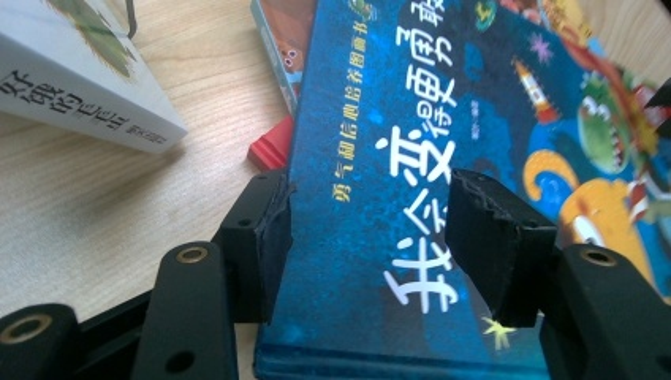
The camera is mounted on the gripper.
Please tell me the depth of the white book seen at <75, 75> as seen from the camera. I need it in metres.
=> Roughly 0.074 m
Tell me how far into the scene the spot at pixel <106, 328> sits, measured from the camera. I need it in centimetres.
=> Roughly 6.3 cm
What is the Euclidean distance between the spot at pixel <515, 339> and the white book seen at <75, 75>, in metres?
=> Roughly 0.177 m
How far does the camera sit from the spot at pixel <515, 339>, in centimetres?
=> Roughly 14.7 cm
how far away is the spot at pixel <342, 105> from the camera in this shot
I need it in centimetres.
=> Roughly 14.7 cm
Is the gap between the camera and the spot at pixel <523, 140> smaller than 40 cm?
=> Yep
